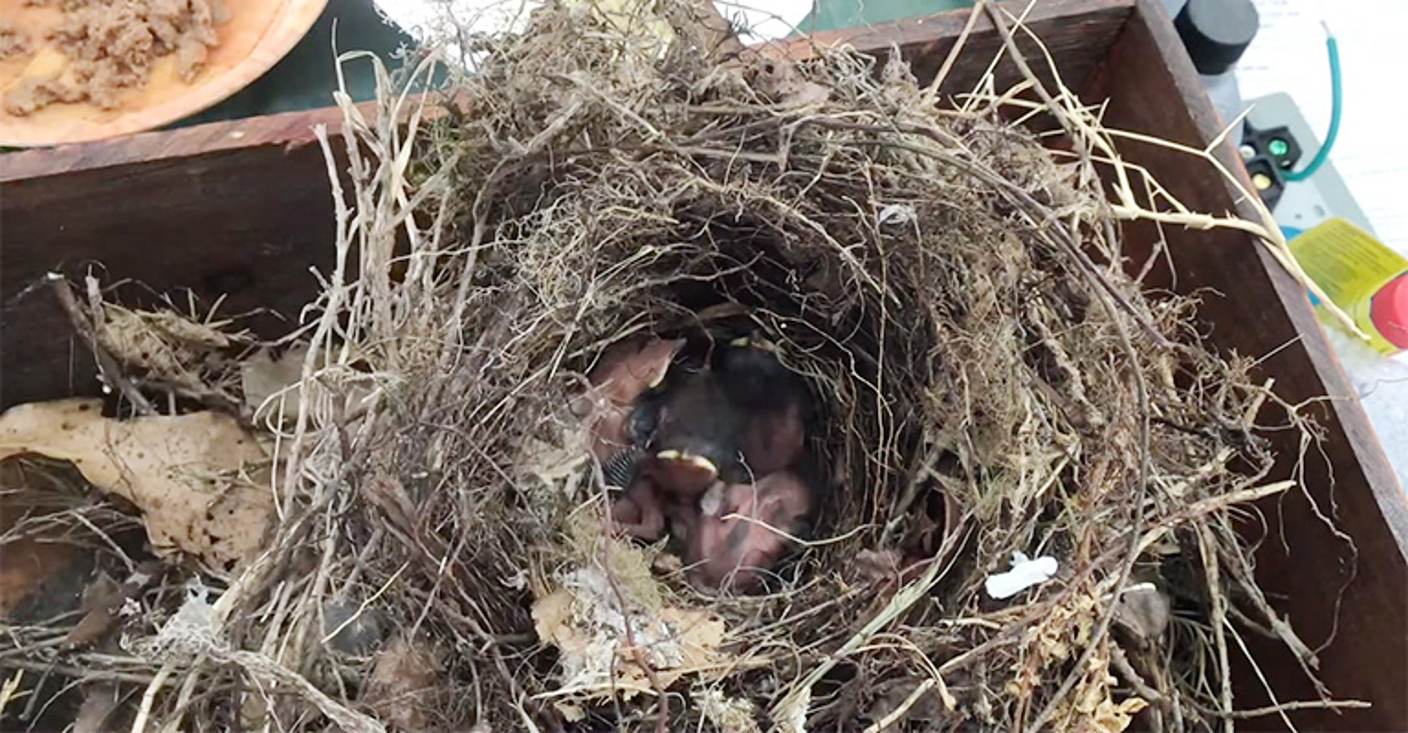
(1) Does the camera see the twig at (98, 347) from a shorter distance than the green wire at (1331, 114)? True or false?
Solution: True.
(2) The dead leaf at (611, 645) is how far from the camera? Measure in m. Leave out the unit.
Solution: 0.329
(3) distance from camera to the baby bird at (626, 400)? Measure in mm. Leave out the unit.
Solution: 382
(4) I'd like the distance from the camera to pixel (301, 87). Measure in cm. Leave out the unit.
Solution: 50.5
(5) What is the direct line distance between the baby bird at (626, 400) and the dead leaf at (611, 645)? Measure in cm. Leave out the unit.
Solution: 7.2
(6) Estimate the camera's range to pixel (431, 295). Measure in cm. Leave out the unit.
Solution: 34.9
